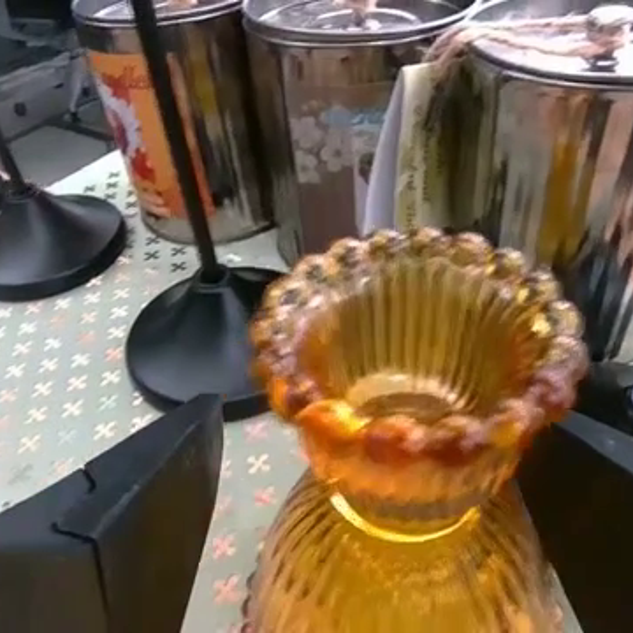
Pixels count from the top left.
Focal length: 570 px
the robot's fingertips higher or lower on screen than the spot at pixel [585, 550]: Higher.
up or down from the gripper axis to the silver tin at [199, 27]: Up.
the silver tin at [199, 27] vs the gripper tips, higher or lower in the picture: Higher.
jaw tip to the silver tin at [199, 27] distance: 15.3 centimetres.
